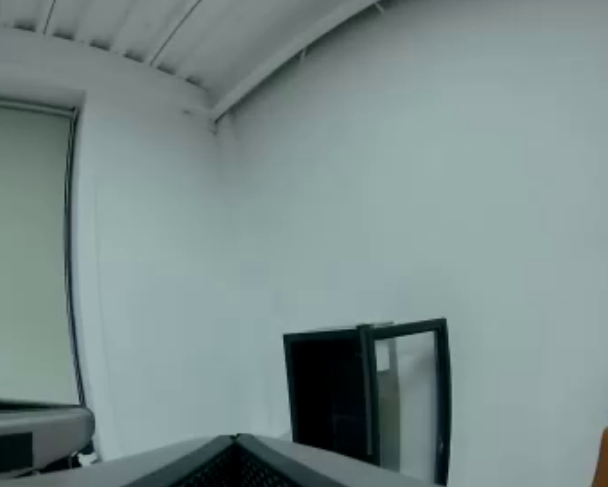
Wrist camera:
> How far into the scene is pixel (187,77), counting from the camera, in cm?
188.3 cm.
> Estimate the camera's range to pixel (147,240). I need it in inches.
53.7 in.
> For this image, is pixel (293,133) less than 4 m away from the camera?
Yes.
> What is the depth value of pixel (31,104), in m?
1.145 m.
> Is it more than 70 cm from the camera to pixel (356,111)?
Yes.
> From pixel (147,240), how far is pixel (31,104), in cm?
122.6 cm.
